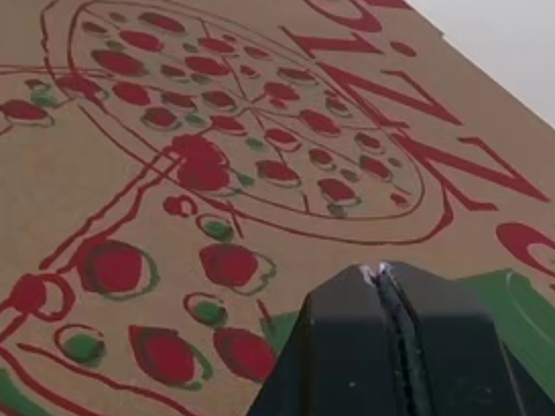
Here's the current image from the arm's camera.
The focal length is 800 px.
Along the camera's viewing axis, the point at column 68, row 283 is 11.2cm out.
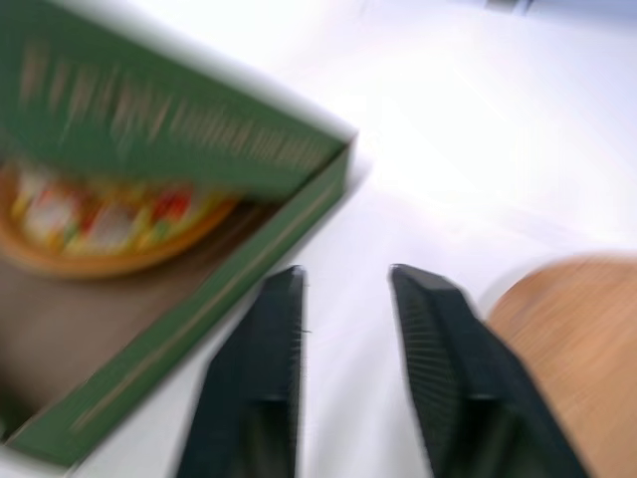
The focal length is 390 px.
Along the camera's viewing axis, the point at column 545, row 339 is 18.2cm out.
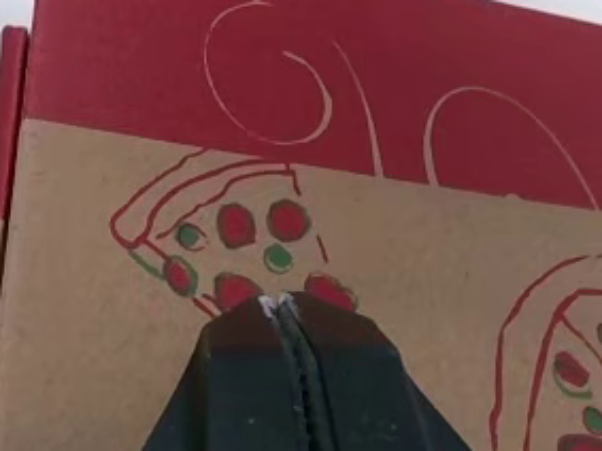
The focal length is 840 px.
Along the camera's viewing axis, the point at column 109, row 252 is 10.5cm out.
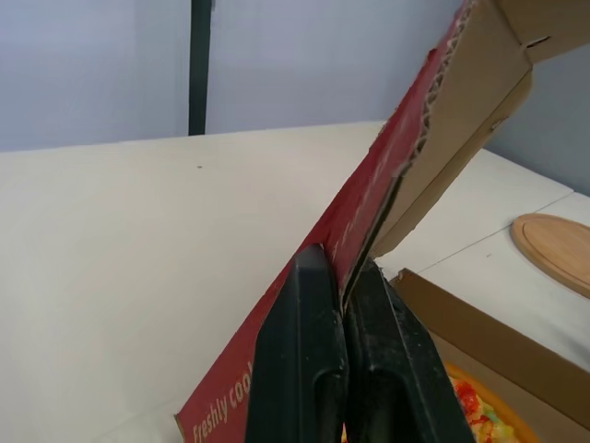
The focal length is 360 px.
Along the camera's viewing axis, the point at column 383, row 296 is 7.0cm out.
